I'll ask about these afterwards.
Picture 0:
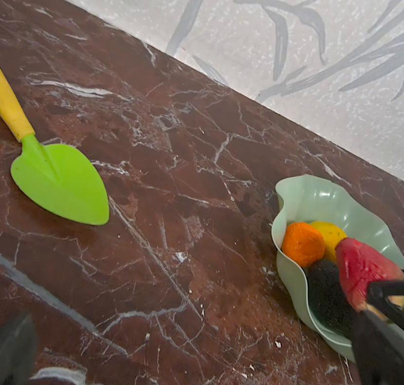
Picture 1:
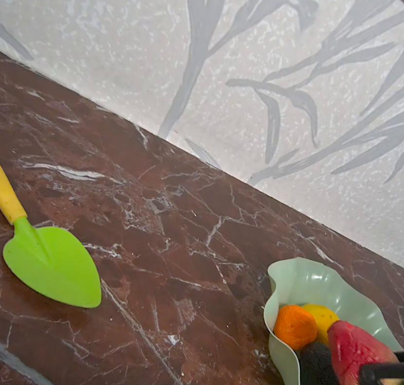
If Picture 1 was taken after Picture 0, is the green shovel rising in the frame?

no

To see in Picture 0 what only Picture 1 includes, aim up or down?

up

